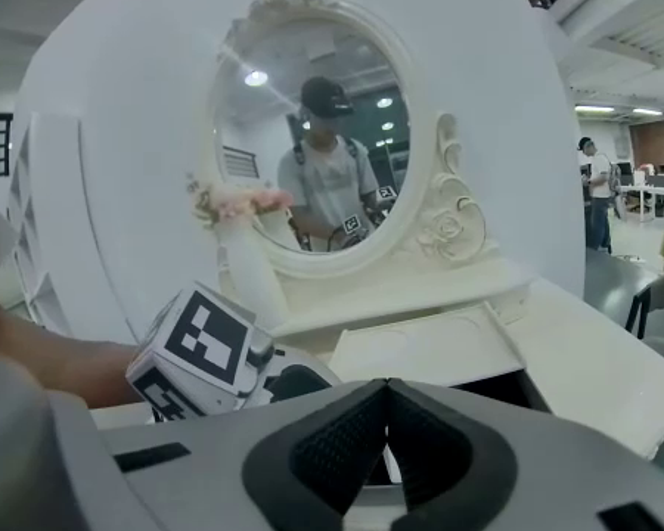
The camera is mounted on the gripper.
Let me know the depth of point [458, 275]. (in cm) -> 40.5
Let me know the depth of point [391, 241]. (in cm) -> 44.9
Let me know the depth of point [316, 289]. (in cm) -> 52.2
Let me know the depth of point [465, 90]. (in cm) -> 34.7
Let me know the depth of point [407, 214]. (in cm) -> 42.7
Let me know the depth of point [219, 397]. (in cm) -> 12.6
